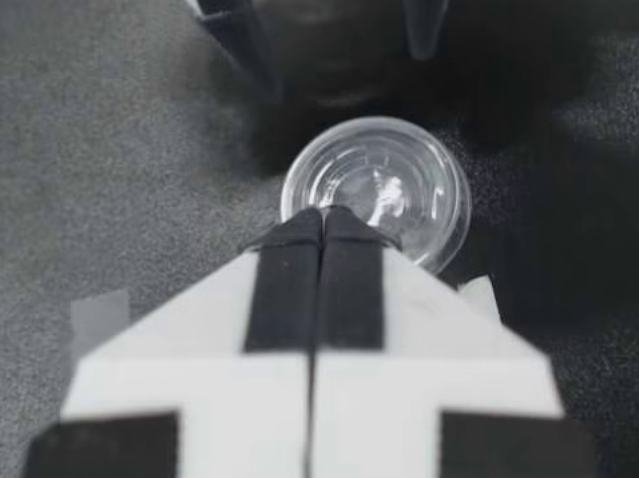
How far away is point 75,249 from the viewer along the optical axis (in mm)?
261

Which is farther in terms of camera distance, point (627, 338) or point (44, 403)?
point (44, 403)

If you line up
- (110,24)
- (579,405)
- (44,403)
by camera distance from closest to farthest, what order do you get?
(579,405) < (44,403) < (110,24)

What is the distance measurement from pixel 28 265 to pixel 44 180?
2.9 cm

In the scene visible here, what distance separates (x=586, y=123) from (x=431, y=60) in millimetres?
49

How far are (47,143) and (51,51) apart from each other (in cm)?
3.6

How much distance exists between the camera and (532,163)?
23.2 cm

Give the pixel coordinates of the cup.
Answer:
(395, 182)

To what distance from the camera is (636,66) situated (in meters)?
0.234

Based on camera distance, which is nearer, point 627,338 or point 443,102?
point 627,338

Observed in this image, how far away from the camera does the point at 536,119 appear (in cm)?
23.6

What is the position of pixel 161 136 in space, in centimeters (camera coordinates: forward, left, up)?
(26.7, 5.0, 3.2)

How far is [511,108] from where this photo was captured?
239mm

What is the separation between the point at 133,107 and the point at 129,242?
0.047 m

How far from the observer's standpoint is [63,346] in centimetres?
25.0

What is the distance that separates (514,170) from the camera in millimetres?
232

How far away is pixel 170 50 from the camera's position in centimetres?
27.8

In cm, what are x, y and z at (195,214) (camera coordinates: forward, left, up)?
(25.4, 3.7, 0.7)
